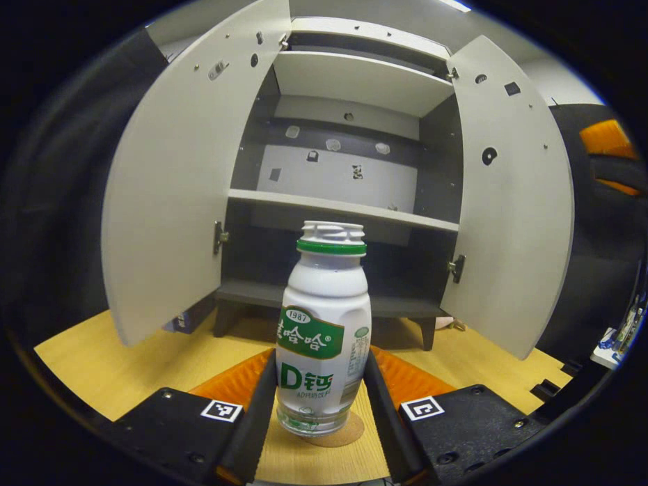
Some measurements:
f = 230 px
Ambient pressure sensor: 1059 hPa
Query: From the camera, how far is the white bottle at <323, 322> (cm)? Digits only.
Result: 9.4
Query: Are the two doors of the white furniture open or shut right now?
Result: Both wide open
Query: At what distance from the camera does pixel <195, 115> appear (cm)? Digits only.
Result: 19.5
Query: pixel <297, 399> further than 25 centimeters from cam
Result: No
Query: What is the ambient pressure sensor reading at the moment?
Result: The ambient pressure sensor reads 1059 hPa.
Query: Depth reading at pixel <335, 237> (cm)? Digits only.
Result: 10.0
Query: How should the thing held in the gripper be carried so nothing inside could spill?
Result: Keep it upright and grip gently
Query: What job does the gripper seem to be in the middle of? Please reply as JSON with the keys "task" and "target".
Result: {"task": "moving a bottle, probably to put it in the cabinet", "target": "cabinet"}
